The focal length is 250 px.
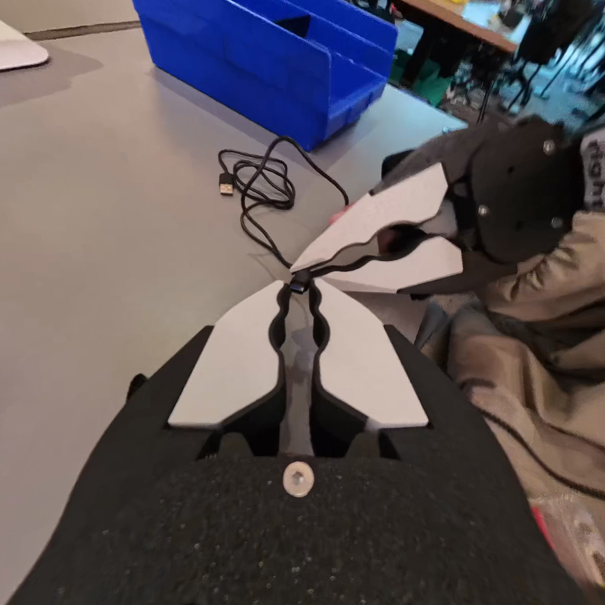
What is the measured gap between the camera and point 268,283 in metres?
0.22

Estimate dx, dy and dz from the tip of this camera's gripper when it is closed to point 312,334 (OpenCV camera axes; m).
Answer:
(0.009, 0.035, 0.061)

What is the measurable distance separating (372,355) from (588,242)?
24.9 centimetres

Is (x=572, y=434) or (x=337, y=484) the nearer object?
(x=337, y=484)

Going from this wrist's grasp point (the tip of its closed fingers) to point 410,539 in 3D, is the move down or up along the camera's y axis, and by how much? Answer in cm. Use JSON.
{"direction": "down", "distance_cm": 4.9}

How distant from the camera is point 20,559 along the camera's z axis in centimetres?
11.6

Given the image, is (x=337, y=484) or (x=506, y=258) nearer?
(x=337, y=484)

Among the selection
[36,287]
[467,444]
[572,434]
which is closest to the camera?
[467,444]

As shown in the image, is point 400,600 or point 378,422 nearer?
point 400,600

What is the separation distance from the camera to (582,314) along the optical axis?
0.793ft

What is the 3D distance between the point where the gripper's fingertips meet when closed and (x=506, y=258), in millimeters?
121

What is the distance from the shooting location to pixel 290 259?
0.783ft

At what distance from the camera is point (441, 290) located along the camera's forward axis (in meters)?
0.16

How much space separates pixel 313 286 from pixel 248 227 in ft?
0.50

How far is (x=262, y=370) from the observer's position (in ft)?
0.25

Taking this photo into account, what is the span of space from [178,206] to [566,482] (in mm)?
399

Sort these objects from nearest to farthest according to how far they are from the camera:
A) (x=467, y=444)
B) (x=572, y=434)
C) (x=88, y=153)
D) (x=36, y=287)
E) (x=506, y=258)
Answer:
1. (x=467, y=444)
2. (x=506, y=258)
3. (x=36, y=287)
4. (x=572, y=434)
5. (x=88, y=153)

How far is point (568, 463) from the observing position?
205 mm

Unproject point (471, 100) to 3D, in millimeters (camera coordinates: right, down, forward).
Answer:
(1803, -2156, 2707)

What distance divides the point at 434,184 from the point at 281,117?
260 millimetres

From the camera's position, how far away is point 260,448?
0.16 metres

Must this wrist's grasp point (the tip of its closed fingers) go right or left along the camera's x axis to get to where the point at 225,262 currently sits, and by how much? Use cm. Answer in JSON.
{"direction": "left", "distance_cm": 6.5}

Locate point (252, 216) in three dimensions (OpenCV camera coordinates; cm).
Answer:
(-5.0, -8.7, 25.5)

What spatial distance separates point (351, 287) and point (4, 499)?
20.9cm

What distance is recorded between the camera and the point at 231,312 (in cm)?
10.1

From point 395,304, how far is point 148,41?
0.46 meters

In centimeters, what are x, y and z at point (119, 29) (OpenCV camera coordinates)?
(-28.2, -42.0, 39.1)
